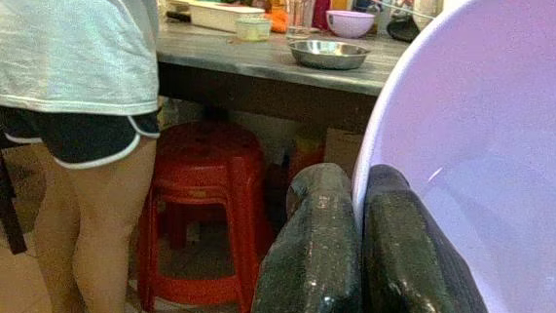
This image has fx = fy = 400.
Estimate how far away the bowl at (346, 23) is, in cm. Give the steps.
Actual span ≈ 12.3 cm
Opposite edges: (329, 23), (371, 25)
Span in pixels = sqrt((371 - 329)^2 + (25 - 23)^2) = 42 px
Distance from the camera = focal length * actual span / span in pixels = 400 * 12.3 / 42 = 117.1 cm
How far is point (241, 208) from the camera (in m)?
0.996
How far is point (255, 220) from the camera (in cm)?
103.7
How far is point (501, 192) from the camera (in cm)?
13.4
